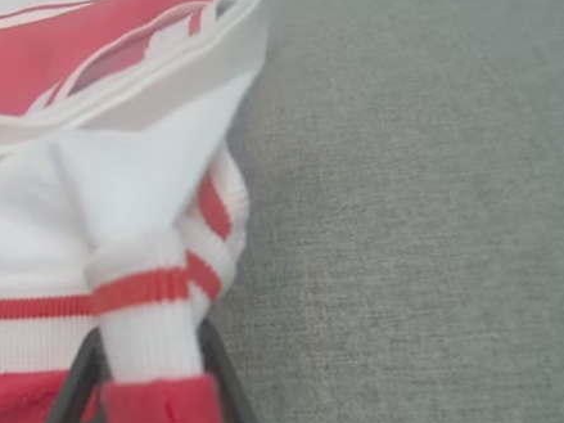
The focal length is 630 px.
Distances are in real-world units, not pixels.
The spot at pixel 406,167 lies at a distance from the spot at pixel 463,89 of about 3.8 centimetres.
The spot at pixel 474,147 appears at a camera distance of 18.0 centimetres.
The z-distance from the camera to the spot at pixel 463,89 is 19.9 centimetres.
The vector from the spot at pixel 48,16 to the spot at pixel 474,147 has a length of 16.5 centimetres.
